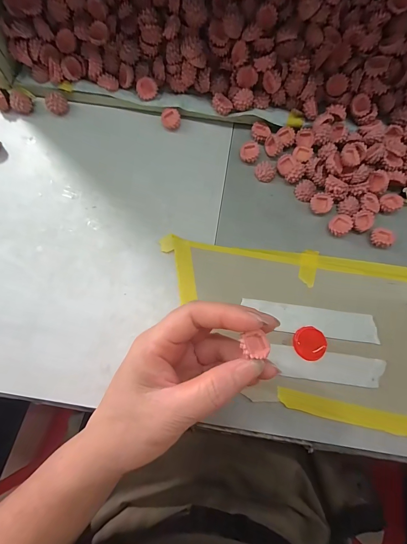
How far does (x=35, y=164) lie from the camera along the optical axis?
29.1 centimetres

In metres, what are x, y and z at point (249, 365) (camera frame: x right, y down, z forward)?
(0.028, 0.057, 0.179)

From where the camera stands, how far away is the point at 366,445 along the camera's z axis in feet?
0.772

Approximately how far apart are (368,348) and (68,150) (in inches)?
13.22

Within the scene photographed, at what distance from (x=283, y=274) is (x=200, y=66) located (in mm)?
208

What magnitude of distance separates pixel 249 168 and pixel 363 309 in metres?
0.169

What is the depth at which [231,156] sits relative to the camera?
298 millimetres

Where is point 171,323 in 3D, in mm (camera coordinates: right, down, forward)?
(-20, 32, 186)

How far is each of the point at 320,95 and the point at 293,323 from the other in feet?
0.737

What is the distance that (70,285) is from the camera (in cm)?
26.0

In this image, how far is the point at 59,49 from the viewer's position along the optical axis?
11.14 inches

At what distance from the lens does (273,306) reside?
0.838ft

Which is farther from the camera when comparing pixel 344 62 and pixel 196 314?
pixel 344 62

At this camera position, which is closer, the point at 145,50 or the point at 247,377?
the point at 247,377

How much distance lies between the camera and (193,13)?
256mm

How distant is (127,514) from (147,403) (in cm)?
22.0

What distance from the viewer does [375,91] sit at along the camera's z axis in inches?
10.96

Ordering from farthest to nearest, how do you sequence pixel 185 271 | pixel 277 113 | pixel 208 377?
1. pixel 277 113
2. pixel 185 271
3. pixel 208 377

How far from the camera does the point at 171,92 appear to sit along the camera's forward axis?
0.296 m

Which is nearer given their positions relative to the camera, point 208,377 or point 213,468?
point 208,377

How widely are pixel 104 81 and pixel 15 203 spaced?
0.475 ft

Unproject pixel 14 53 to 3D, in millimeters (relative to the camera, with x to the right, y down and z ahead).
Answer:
(-182, -210, 284)

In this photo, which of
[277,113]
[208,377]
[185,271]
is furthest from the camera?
[277,113]
